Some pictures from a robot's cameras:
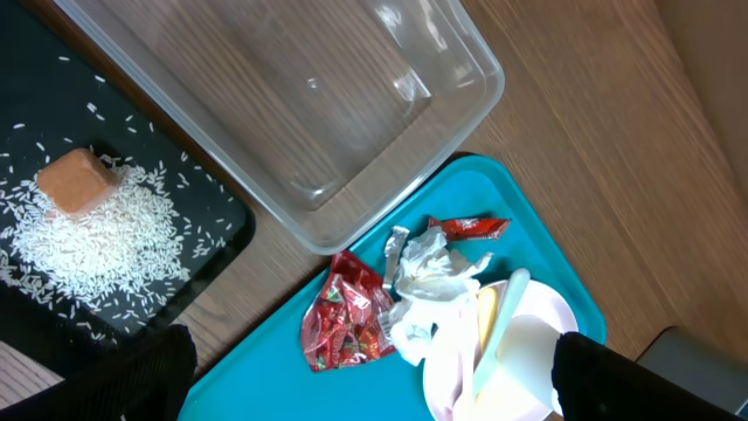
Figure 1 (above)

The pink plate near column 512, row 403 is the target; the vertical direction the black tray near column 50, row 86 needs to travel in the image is down.
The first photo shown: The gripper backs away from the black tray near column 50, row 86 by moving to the right.
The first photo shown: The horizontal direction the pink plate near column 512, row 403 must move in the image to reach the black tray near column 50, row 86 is left.
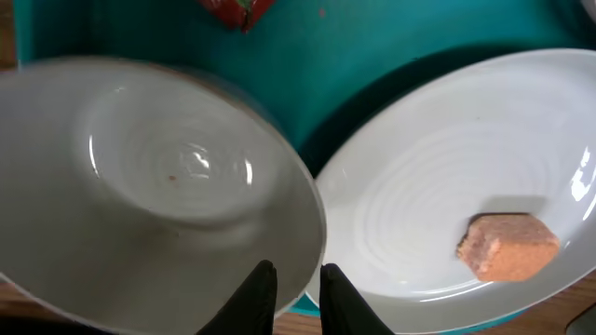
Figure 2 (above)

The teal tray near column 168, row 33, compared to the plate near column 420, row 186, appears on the left side in the image.
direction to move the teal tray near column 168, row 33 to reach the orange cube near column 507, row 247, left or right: right
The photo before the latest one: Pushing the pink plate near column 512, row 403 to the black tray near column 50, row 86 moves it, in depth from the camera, closer
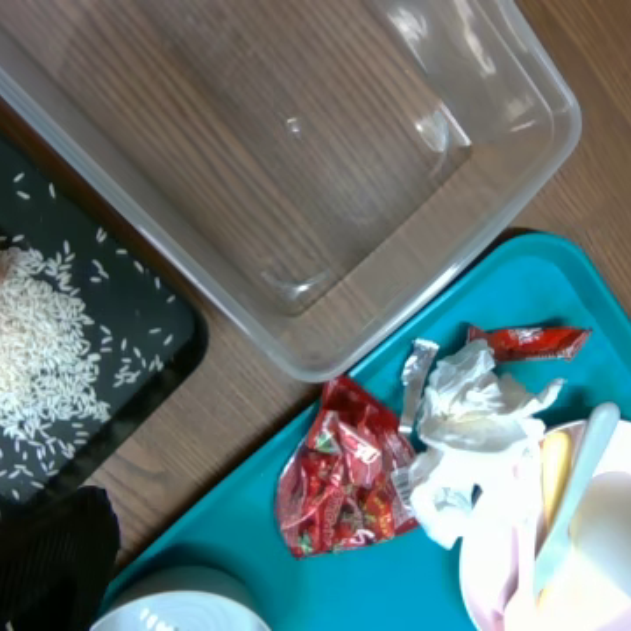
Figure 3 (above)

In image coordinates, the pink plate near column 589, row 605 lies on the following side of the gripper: right.
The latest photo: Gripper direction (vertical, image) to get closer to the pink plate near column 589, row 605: down.
